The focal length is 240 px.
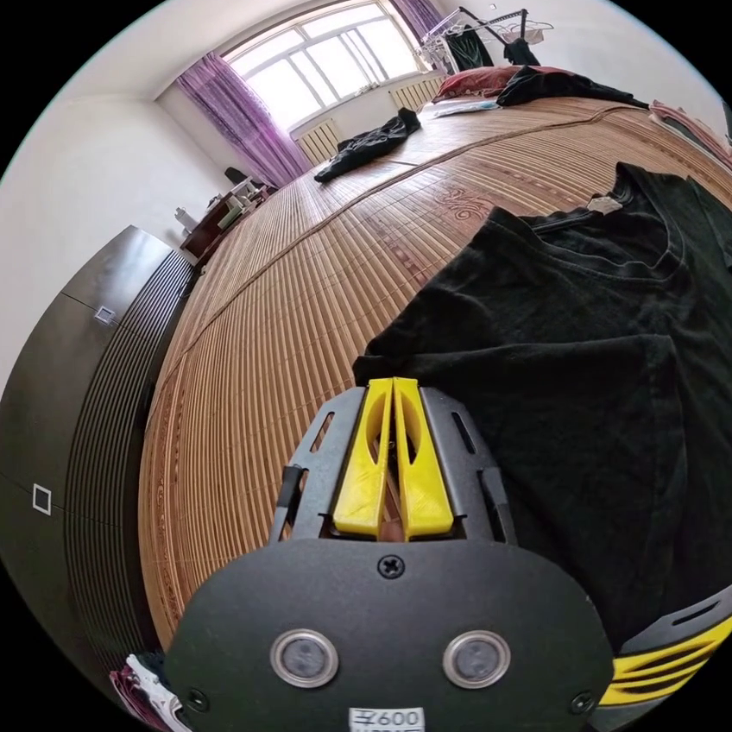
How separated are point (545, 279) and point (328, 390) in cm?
26.4

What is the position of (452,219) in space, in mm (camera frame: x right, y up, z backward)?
(123, 219, -310)

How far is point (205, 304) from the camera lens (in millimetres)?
836

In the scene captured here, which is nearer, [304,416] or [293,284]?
[304,416]

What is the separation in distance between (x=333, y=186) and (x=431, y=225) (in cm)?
62.0

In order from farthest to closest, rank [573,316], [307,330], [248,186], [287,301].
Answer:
[248,186] > [287,301] > [307,330] > [573,316]

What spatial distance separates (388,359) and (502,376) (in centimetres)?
10.6

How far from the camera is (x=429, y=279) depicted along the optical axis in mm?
276

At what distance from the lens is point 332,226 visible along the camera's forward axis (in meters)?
0.484

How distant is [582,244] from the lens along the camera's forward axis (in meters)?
0.186

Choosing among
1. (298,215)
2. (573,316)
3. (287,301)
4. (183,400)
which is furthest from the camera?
(298,215)

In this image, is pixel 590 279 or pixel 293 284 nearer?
pixel 590 279

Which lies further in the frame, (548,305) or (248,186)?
(248,186)

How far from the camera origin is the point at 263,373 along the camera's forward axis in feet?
1.180

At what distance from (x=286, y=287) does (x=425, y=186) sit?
336mm

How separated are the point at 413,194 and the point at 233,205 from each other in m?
2.269

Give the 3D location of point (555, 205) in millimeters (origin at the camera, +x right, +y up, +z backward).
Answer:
(255, 233, -231)

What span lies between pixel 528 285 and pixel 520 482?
0.187m

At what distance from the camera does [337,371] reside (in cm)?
28.2

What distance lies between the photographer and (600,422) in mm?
122

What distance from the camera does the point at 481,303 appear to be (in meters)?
0.222

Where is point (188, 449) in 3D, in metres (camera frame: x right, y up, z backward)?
(-0.361, -0.158, -0.400)

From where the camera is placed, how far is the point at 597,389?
0.132 m
